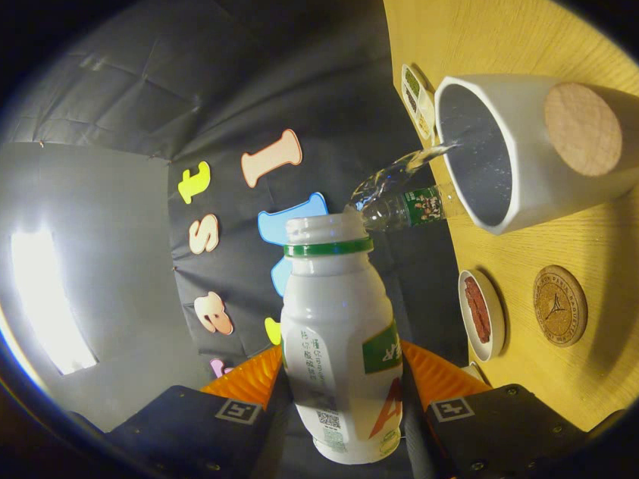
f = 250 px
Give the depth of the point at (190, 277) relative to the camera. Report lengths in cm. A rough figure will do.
112 cm
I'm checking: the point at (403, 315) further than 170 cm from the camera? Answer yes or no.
no
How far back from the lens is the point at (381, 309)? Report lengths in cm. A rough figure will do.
9 cm
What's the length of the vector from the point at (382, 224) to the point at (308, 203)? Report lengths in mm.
525 mm
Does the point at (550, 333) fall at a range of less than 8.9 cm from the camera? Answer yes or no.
no
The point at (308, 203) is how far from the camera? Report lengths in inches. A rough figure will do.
34 in
